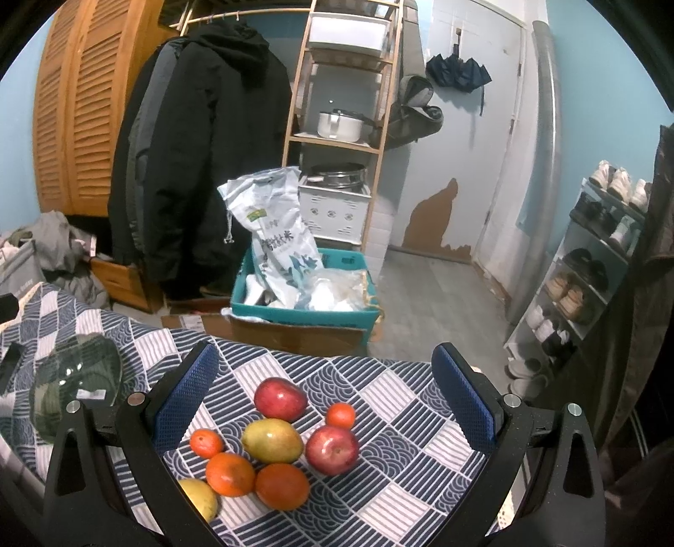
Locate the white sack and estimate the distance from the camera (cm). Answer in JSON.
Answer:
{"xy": [277, 227], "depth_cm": 65.9}

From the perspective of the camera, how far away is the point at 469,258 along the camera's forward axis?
1.740 m

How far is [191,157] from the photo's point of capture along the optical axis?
0.531 m

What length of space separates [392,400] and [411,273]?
1232 mm

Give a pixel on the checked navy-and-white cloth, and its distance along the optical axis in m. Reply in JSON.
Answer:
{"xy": [400, 463], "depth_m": 0.296}

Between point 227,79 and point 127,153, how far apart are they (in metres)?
0.342

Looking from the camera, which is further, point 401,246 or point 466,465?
point 401,246

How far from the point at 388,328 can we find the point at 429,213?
902mm

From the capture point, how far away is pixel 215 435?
0.898ft

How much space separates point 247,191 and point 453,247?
159.3 cm

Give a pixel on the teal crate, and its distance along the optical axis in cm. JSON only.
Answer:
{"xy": [294, 313], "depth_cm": 57.9}

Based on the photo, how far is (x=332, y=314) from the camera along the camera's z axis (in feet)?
1.936

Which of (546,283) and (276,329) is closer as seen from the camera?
(276,329)

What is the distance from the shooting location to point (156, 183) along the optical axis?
50.5 cm

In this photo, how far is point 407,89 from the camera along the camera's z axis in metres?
0.652

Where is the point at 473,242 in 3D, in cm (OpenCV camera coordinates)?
(107.9, -21.5, 167.7)

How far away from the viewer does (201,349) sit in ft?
0.314

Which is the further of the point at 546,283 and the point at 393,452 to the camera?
the point at 546,283

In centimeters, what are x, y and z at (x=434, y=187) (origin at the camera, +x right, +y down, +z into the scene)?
(69.2, -54.5, 149.7)

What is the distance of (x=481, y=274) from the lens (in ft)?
5.309
